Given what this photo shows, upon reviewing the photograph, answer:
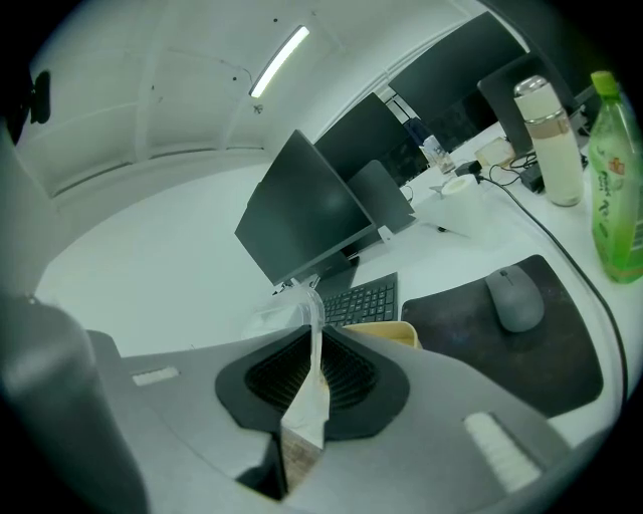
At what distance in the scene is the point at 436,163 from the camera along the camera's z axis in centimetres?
54.1

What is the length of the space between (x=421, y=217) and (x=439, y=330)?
1.016ft

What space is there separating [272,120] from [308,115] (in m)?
0.851

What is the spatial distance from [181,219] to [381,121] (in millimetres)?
2051

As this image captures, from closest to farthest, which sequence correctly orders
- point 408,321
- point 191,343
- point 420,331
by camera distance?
point 420,331 < point 408,321 < point 191,343

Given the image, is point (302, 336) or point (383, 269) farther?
point (383, 269)

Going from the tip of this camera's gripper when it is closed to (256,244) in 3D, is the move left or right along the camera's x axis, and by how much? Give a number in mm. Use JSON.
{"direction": "left", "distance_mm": 257}

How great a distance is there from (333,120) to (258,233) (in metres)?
2.768

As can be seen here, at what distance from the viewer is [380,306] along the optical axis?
287 millimetres

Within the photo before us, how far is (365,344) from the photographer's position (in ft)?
0.248

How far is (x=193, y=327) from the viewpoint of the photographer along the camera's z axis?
1.057m

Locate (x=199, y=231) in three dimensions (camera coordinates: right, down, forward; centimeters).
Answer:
(-138.8, -25.5, 146.0)

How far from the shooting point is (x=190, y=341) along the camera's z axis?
98.4 cm

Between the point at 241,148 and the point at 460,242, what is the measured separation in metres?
3.750

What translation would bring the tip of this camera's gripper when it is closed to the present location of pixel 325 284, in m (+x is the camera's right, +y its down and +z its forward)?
(0.023, 0.070, 0.487)

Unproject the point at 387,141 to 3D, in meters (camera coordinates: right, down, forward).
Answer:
(0.253, -0.430, 0.475)

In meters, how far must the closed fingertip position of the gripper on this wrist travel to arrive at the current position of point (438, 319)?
0.209

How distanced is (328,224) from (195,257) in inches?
64.00

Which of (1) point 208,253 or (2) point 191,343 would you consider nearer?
(2) point 191,343

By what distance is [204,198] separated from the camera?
5.437 ft

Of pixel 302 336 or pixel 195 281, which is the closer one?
pixel 302 336

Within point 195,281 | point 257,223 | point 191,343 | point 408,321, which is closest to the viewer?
point 408,321

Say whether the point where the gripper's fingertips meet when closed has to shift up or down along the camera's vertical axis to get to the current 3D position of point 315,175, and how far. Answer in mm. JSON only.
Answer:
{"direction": "up", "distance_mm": 246}

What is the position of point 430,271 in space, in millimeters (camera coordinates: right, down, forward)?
(226, 37, 274)

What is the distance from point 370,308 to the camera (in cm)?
30.4

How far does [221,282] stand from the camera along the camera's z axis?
1.406 m

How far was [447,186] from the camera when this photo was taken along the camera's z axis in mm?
266
